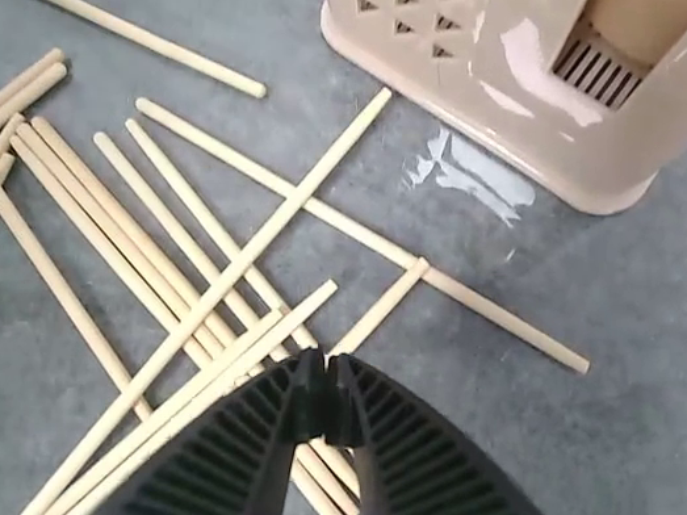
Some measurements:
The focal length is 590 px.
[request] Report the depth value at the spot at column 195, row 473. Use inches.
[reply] 3.6 inches
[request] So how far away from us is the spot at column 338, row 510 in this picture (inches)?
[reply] 7.8 inches
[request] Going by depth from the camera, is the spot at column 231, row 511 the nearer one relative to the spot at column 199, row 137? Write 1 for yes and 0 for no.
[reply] 1
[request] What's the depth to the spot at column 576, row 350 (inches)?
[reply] 8.1 inches
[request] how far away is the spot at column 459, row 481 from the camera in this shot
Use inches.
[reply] 3.5 inches
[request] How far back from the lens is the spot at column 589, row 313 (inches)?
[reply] 8.2 inches
